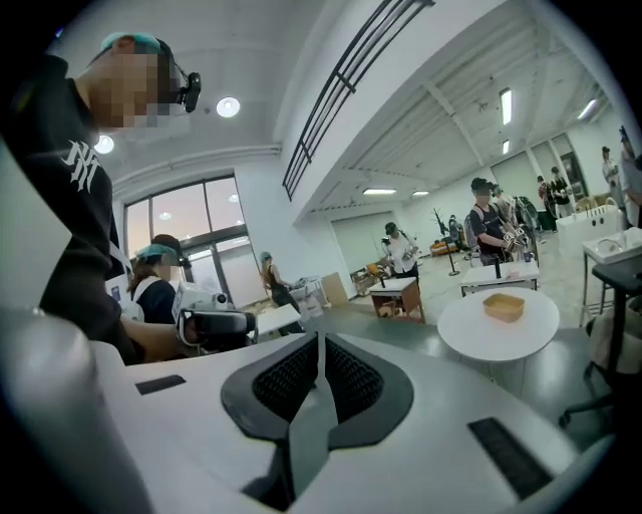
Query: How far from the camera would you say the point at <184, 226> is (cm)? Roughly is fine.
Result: 311cm
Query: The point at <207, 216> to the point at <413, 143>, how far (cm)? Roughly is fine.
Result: 494cm
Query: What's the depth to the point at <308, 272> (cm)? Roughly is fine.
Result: 397cm
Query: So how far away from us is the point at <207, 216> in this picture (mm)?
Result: 3355mm
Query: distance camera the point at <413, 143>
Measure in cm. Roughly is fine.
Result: 214cm
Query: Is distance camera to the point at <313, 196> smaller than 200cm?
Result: no
